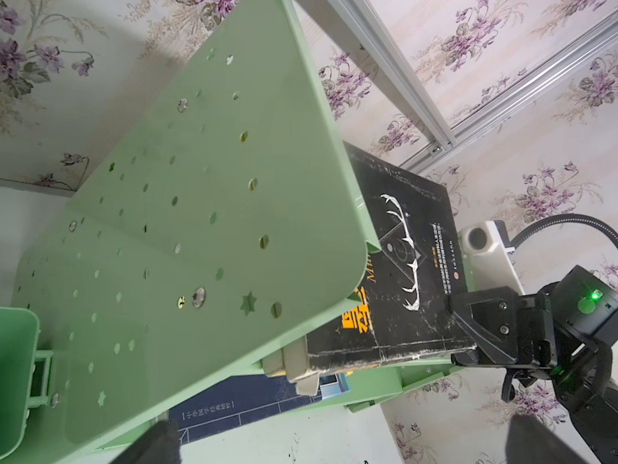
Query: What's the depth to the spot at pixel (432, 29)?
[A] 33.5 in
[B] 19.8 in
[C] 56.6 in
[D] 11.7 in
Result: B
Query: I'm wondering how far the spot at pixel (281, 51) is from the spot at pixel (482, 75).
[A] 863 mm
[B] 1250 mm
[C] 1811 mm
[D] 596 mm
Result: D
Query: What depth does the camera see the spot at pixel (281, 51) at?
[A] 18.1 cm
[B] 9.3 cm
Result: A
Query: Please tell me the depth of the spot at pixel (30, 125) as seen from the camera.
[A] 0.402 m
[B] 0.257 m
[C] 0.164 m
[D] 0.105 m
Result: A
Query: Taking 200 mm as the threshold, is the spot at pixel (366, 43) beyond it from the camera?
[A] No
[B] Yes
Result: B
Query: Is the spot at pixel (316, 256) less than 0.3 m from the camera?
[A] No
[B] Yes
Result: B
